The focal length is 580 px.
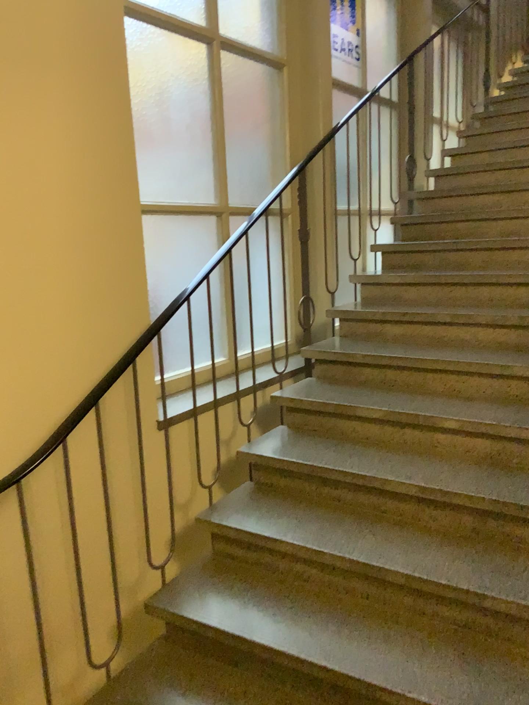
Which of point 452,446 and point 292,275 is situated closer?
point 452,446

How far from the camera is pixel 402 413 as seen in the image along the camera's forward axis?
2453 mm

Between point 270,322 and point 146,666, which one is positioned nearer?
point 146,666

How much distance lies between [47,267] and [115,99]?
0.69 metres

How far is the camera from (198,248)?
9.76 feet

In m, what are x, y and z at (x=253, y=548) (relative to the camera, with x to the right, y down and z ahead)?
(-0.04, 0.76, 2.19)

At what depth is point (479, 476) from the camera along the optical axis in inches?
84.5

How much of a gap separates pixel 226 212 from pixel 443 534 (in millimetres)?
1932

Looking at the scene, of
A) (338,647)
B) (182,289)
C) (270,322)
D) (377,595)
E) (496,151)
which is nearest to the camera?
(338,647)

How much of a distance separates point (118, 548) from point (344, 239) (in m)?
2.19

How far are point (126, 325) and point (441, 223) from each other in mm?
2233

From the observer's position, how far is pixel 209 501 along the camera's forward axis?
2814mm

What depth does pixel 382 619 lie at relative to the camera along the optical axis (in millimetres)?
1853

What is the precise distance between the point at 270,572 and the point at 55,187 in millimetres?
1562

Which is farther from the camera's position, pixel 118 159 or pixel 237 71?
pixel 237 71

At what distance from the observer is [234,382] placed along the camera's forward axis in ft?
8.73

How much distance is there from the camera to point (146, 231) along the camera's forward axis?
8.66ft

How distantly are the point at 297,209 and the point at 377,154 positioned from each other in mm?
1505

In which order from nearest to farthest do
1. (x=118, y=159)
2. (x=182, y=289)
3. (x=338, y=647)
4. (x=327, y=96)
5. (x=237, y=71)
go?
(x=338, y=647) → (x=118, y=159) → (x=182, y=289) → (x=237, y=71) → (x=327, y=96)

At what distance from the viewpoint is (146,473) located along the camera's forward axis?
2424 millimetres

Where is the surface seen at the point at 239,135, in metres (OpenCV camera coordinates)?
(-0.14, -1.24, 3.44)

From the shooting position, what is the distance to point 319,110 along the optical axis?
3502 mm

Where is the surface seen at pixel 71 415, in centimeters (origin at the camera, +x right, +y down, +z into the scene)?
(-68, 25, 206)
